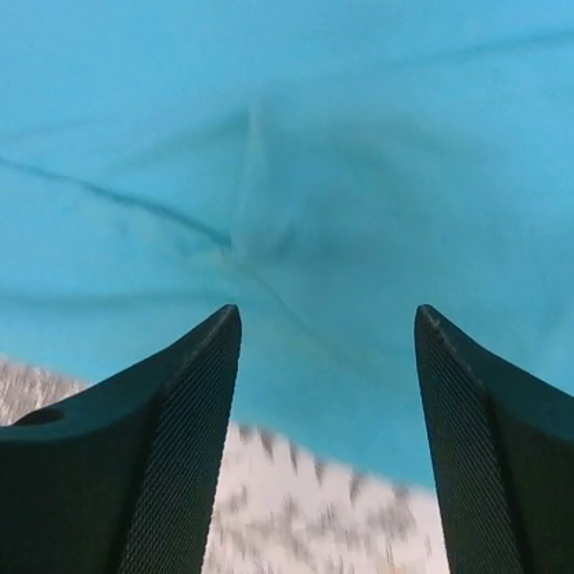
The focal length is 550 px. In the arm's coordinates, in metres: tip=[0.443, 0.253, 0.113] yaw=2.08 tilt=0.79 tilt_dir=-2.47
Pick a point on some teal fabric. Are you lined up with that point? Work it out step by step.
Teal fabric: pixel (335, 121)
Spot straight below the gripper: (363, 271)
Error right in the image ≈ -0.013 m
Error up in the image ≈ 0.065 m
Image right, in the arm's axes = (cos(yaw), sin(yaw)) = (cos(2.08), sin(2.08)) = (-0.487, 0.873)
Image up, in the arm's axes = (-sin(yaw), cos(yaw)) = (-0.873, -0.487)
Move = error right · image right + error up · image up = -0.013 · (-0.487, 0.873) + 0.065 · (-0.873, -0.487) = (-0.050, -0.043) m
Goal = tip + move = (0.443, 0.253) + (-0.050, -0.043) = (0.393, 0.210) m
Length of the move = √((-0.050)² + (-0.043)²) = 0.066 m
Lined up (within 0.02 m)? 0.066 ≥ 0.02, so no
